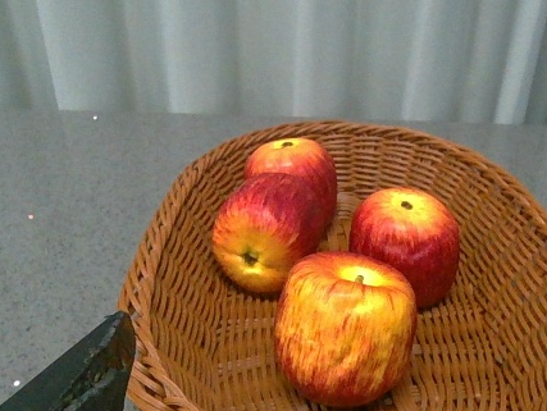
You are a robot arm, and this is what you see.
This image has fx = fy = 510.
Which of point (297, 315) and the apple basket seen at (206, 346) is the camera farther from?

apple basket seen at (206, 346)

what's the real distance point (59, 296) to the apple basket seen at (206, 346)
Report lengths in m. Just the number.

0.129

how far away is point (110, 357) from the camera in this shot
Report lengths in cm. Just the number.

8.8

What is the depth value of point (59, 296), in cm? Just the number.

34.8

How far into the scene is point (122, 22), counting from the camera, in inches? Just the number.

25.9

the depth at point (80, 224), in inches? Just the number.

16.9

